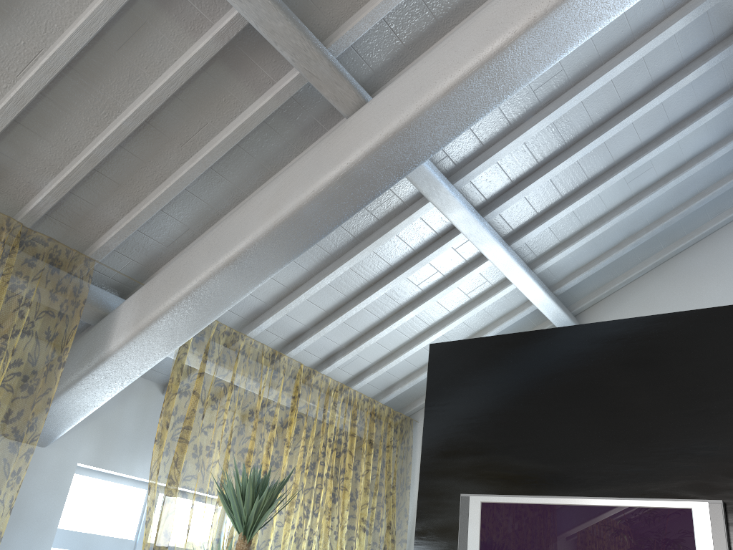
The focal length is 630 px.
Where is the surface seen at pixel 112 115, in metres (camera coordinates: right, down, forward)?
(-1.26, -0.79, 3.16)

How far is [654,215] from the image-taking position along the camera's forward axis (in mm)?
4901

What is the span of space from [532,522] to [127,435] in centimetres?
287

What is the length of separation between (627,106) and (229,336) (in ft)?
26.0

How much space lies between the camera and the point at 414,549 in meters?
3.72

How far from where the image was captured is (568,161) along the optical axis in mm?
4132

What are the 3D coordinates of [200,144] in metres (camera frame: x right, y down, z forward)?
(-0.89, -0.70, 3.41)

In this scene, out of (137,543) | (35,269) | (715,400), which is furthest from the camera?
(35,269)

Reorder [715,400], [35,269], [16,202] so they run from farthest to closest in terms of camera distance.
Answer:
[35,269] > [16,202] > [715,400]

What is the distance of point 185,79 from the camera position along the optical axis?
3.05m

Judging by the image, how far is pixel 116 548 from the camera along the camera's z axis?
4491 mm

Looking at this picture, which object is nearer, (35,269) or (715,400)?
(715,400)

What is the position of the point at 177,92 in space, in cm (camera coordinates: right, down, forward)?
(-94, -91, 316)

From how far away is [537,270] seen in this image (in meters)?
4.92

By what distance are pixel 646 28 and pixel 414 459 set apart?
4.04m

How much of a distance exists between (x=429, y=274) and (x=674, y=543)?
2383 mm

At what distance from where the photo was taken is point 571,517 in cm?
324

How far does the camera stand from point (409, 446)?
1352 cm

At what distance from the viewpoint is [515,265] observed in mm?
4475

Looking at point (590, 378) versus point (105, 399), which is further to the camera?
point (105, 399)

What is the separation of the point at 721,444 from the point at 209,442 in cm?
845

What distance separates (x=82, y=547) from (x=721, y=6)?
524cm

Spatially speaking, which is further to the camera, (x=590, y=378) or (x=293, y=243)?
(x=590, y=378)
